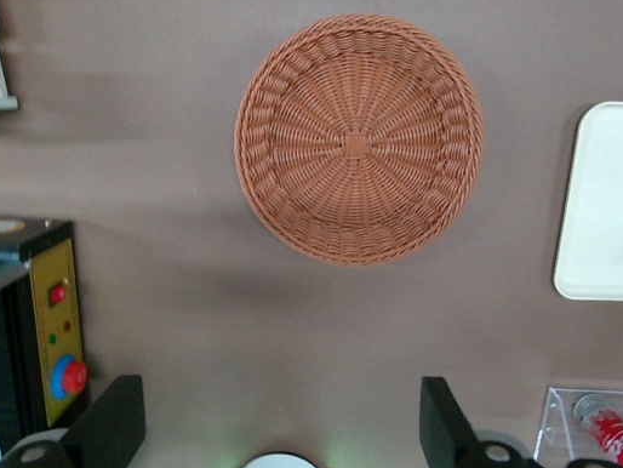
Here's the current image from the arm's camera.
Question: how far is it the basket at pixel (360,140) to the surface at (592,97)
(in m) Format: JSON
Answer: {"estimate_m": 0.295}

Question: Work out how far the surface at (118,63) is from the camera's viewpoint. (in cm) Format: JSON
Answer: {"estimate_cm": 59.0}

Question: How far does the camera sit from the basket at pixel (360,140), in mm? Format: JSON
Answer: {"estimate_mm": 590}

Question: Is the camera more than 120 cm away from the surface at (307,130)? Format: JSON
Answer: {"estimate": false}

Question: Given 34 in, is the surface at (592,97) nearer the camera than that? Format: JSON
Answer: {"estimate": true}

